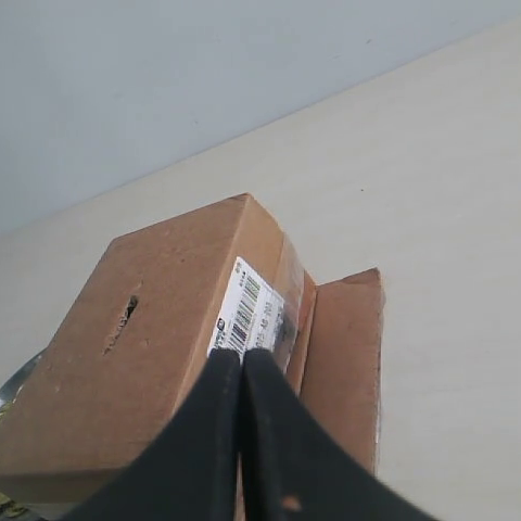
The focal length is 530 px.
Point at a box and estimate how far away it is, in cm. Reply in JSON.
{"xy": [170, 284], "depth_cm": 32.3}
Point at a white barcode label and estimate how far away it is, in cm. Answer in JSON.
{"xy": [248, 322], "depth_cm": 30.4}
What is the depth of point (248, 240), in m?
0.333
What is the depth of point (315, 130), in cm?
61.6
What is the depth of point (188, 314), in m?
0.291
